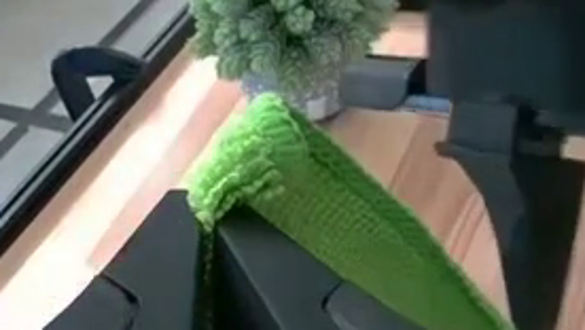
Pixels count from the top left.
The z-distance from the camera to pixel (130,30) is 243.8 cm.
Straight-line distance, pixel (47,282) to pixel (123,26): 214.6 cm.
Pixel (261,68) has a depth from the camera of 44.5 cm.
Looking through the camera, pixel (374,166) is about 47.6 cm away.
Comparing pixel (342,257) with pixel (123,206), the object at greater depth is pixel (123,206).
